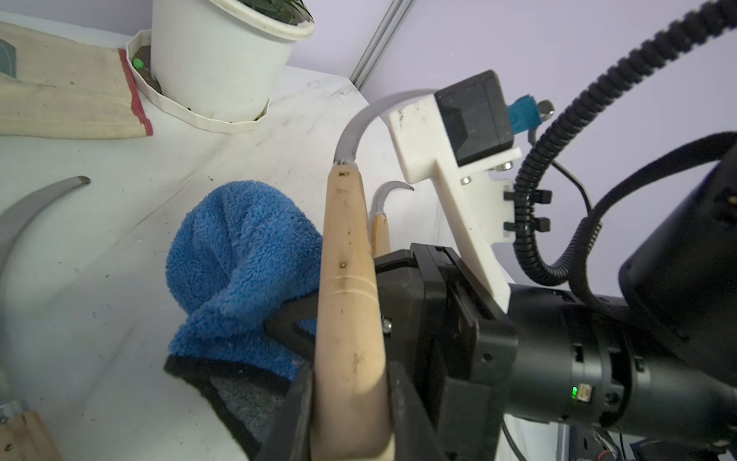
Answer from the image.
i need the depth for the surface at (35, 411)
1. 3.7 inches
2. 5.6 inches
2
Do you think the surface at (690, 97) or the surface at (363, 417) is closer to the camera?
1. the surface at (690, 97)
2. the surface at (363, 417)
2
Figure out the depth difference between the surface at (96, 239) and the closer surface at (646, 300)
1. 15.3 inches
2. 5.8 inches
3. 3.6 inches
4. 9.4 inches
3
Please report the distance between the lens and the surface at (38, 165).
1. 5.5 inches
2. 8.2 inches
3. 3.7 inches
2
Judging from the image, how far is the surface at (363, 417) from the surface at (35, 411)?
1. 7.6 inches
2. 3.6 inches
1
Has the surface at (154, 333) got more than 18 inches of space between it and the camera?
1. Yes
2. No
2
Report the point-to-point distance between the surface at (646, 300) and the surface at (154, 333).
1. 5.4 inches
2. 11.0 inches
2
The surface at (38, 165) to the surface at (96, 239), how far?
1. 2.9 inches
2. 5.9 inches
1
